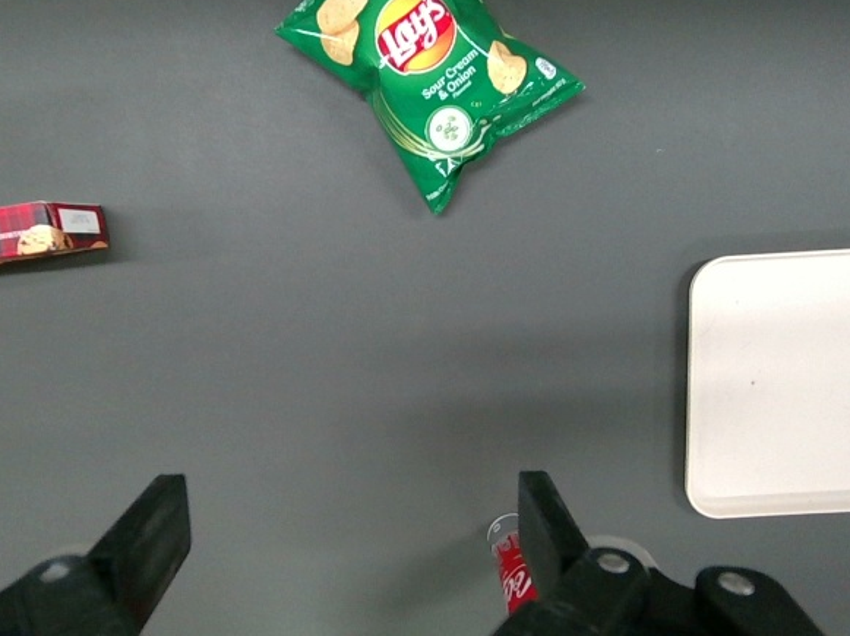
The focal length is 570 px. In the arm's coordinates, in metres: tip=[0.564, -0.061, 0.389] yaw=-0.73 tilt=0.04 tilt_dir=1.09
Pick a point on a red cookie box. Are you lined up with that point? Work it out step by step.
Red cookie box: pixel (29, 230)
Going straight down, the gripper lands at: (380, 295)
Offset right in the image ≈ -0.277 m
Offset up in the image ≈ 0.067 m
Image right, in the arm's axes = (cos(yaw), sin(yaw)) = (cos(-0.73), sin(-0.73)) = (0.745, -0.667)
Image up, in the arm's axes = (-sin(yaw), cos(yaw)) = (0.667, 0.745)
Move = offset right * image right + offset up * image up = -0.277 * (0.745, -0.667) + 0.067 * (0.667, 0.745) = (-0.162, 0.235) m
New position = tip + move = (0.564, -0.061) + (-0.162, 0.235) = (0.402, 0.174) m
Distance to move = sqrt((-0.162)^2 + 0.235^2) = 0.285 m
Lined up (within 0.02 m)? 0.285 >= 0.02, so no
